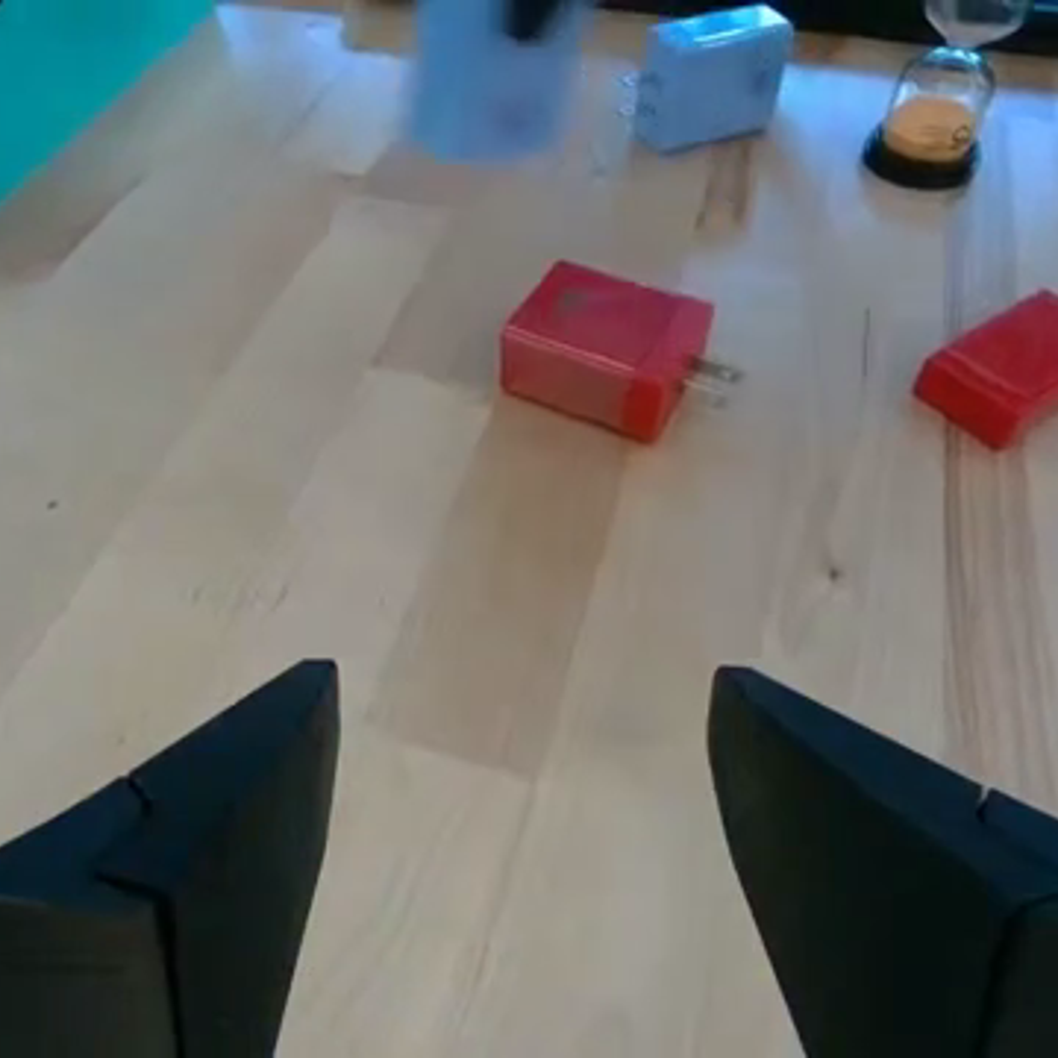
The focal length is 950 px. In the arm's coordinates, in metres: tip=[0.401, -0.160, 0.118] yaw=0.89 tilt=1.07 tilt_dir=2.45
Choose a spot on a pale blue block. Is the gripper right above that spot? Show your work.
Pale blue block: pixel (712, 72)
Spot straight below the gripper: (474, 1011)
Gap right in the image ~ 0.107 m
Gap up in the image ~ 0.345 m
Image right, in the arm's axes = (cos(yaw), sin(yaw)) = (cos(0.89), sin(0.89)) = (0.629, 0.777)
Image up, in the arm's axes = (-sin(yaw), cos(yaw)) = (-0.777, 0.629)
Move = gap right * image right + gap up * image up = 0.107 * (0.629, 0.777) + 0.345 * (-0.777, 0.629) = (-0.201, 0.300) m
Goal = tip + move = (0.401, -0.160) + (-0.201, 0.300) = (0.200, 0.140) m
Distance to move = sqrt((-0.201)**2 + 0.300**2) = 0.361 m
Lined up (within 0.02 m)? 0.361 >= 0.02, so no
